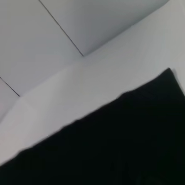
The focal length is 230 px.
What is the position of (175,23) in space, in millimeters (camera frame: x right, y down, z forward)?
(211, -176, 604)

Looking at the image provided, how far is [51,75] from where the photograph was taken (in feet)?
3.305

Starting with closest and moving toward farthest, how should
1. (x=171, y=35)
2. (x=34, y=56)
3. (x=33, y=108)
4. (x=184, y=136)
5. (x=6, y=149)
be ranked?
1. (x=184, y=136)
2. (x=171, y=35)
3. (x=6, y=149)
4. (x=33, y=108)
5. (x=34, y=56)

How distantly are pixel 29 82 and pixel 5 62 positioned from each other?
130 millimetres

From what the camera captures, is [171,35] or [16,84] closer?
[171,35]

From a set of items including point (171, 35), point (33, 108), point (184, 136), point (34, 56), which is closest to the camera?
point (184, 136)

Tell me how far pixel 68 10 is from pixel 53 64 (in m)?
0.240

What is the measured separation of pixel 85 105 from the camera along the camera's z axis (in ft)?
1.874

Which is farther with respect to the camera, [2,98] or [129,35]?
[2,98]

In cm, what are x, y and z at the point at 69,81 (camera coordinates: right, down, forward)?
(-7.8, -3.6, 79.5)

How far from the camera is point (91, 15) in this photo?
824 mm

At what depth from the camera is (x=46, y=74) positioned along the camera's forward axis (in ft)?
3.313

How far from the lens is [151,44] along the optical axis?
0.597m

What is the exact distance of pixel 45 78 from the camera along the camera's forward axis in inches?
40.31

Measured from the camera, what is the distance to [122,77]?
559 millimetres

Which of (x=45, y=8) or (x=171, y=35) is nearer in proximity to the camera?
(x=171, y=35)

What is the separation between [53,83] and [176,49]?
1.733 ft

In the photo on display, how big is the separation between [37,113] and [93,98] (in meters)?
0.256

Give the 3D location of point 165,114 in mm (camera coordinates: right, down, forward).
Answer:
(109, 33, 353)

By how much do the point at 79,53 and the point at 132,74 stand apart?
0.424 meters

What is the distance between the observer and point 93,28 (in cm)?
85.1

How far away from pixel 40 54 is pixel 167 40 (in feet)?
1.820

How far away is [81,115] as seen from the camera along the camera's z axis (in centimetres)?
54.5
